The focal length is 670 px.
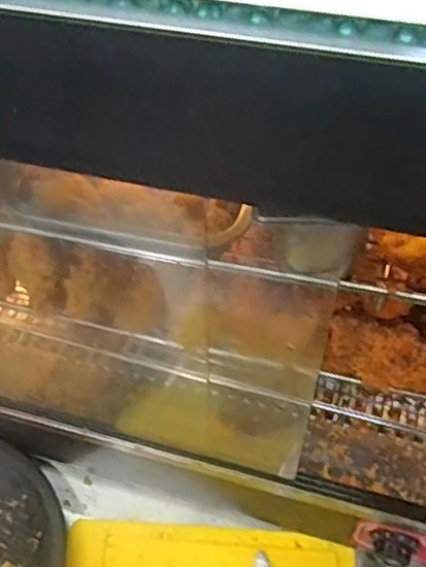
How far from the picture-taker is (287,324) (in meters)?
0.677

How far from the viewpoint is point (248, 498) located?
819 mm

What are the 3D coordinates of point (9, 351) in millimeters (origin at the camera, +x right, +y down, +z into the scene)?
(-262, 88, 855)

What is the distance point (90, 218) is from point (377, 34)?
0.962 feet

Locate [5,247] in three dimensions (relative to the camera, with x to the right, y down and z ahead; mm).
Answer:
(-222, -37, 714)

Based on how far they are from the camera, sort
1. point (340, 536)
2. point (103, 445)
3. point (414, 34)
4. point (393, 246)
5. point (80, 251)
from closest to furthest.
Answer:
point (414, 34), point (393, 246), point (80, 251), point (340, 536), point (103, 445)

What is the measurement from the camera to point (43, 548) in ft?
2.517

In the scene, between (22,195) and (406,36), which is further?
(22,195)

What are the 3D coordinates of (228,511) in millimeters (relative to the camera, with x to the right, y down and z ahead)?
(19, 283, 820)

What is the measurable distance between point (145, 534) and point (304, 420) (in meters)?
0.240

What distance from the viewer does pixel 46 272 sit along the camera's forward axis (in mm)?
660

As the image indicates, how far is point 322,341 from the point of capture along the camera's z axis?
2.216 feet

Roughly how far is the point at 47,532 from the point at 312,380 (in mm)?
367

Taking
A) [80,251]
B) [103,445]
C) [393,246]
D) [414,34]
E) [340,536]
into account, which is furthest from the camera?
[103,445]

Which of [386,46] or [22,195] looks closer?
[386,46]

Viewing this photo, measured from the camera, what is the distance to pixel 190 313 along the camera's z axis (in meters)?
0.680

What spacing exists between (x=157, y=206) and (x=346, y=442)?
395 millimetres

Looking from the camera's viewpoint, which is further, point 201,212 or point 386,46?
point 201,212

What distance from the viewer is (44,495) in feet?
2.656

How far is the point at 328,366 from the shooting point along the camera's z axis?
0.673 m

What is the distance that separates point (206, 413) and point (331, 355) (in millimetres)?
294

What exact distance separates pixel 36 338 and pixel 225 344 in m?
0.300

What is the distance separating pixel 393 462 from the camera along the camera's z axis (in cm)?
76.9
